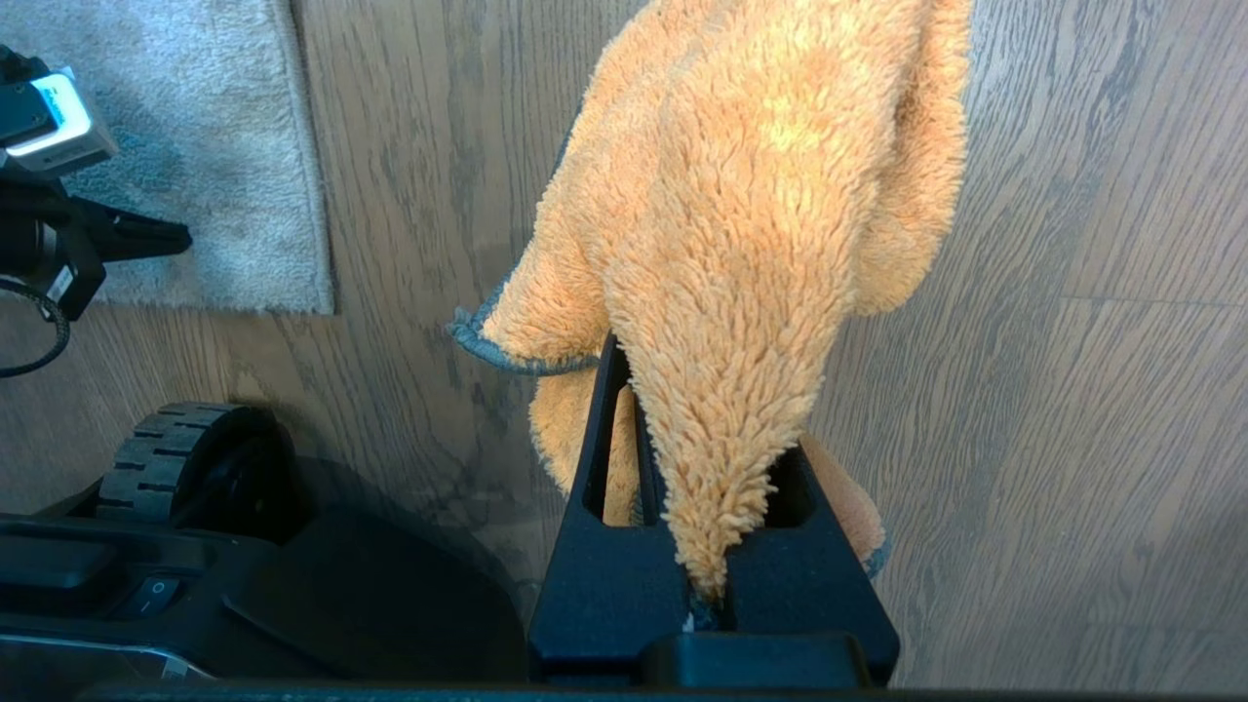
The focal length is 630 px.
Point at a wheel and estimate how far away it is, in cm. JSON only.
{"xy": [171, 459], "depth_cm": 41.6}
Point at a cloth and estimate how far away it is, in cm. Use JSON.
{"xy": [188, 69], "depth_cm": 39.6}
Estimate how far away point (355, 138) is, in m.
0.426
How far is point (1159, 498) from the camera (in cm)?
50.6
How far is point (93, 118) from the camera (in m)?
0.328
